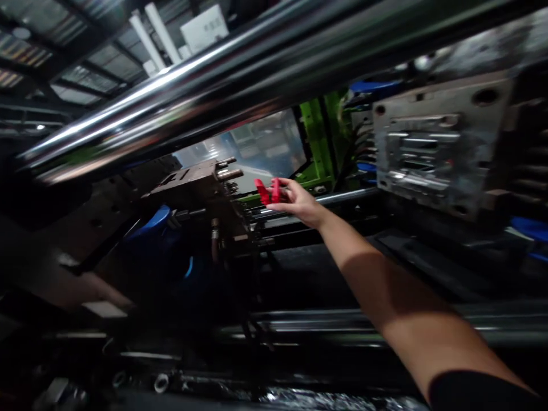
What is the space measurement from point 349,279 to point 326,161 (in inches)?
38.70

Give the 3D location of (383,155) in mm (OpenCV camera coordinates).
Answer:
(285, -195, 708)

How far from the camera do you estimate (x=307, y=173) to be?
1.27 metres

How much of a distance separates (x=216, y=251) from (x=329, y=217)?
23.0 cm

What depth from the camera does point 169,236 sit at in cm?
33.2

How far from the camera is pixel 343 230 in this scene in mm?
398

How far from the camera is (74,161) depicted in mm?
136

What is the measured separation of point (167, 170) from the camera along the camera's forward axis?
56.8 cm

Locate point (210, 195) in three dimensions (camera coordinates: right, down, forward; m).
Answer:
(-0.138, -0.032, 0.399)

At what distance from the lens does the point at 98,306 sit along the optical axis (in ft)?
0.76

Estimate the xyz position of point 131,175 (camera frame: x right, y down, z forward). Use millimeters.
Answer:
(-329, -101, 345)

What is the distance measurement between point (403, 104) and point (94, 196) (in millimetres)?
701

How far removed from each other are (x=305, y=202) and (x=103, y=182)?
40.3 cm

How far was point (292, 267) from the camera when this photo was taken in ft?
3.53

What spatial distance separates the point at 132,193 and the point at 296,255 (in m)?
0.99

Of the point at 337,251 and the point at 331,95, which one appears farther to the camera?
the point at 331,95

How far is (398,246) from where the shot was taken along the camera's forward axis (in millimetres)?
1095

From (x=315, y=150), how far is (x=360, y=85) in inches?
20.10

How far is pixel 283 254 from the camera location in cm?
114.5
